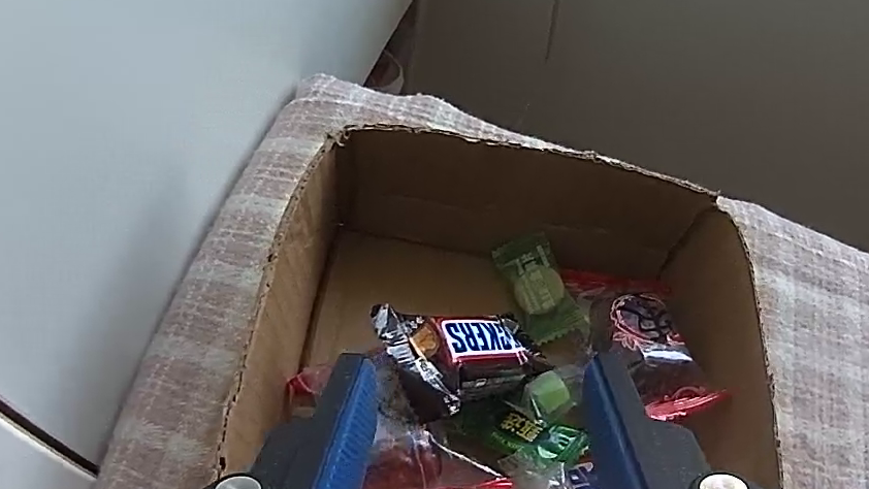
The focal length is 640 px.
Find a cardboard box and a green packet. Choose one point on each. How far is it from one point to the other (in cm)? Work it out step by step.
Cardboard box: at (397, 214), depth ~ 26.9 cm
Green packet: at (523, 260), depth ~ 27.3 cm
Gap in the image plane ~ 5.7 cm
Depth gap = 27.3 - 26.9 = 0.4 cm
Distance = sqrt(gap in the image plane**2 + depth gap**2) = sqrt(5.7**2 + 0.4**2) = 5.7 cm
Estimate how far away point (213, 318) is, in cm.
24.3
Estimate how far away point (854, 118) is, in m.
0.684
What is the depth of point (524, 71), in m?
0.757
